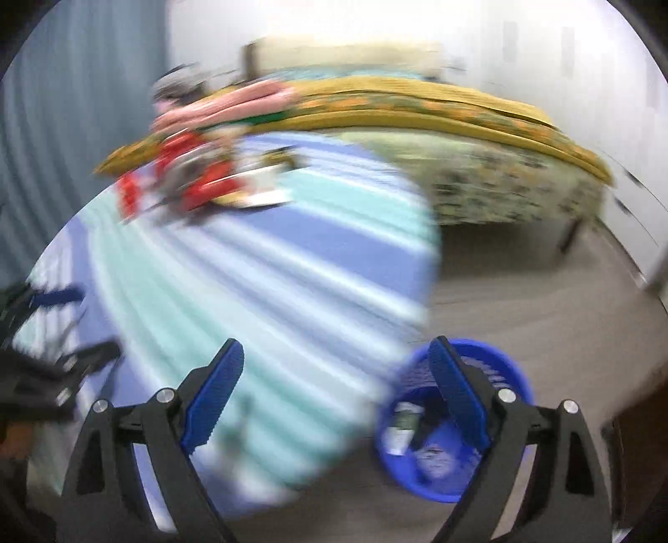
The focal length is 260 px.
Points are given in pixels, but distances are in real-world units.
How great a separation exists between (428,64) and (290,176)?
2379mm

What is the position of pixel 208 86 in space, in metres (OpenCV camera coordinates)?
(-1.236, -1.878, 1.798)

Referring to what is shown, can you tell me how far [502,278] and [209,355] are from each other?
3.029 ft

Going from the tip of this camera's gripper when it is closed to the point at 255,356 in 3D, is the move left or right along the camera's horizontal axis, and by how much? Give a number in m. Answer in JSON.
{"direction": "left", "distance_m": 0.049}

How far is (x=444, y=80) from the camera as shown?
184.9 centimetres

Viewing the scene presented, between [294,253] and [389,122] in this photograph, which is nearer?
[294,253]

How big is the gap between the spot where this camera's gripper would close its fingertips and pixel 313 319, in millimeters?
39

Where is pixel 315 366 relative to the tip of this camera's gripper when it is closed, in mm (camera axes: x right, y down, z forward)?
(-12, 15, 12)

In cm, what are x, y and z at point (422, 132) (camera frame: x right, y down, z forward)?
(21.5, -35.0, 52.8)

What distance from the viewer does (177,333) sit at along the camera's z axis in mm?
155

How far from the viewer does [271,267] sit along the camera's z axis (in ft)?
0.650

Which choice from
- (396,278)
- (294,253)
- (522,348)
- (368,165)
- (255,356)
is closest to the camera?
(255,356)

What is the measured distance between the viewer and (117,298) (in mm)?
177

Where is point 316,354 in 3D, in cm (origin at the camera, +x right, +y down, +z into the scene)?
(-1.0, 4.6, 14.7)

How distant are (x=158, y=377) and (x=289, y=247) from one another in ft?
0.478

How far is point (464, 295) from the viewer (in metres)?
0.736

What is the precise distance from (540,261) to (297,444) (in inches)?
44.94

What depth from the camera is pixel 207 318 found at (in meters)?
0.165

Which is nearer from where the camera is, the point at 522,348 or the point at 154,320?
the point at 154,320

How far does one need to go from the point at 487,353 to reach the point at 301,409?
36.0 centimetres

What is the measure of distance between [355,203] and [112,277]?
275 mm

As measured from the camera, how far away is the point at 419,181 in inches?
22.66

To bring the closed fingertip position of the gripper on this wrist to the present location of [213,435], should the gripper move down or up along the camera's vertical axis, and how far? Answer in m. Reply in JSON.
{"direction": "down", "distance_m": 0.051}

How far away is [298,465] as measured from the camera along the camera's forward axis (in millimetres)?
103

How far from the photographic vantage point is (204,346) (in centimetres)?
15.0

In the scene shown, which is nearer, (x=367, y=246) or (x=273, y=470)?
(x=273, y=470)

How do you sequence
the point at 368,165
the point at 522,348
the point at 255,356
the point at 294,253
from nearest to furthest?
the point at 255,356 < the point at 294,253 < the point at 368,165 < the point at 522,348
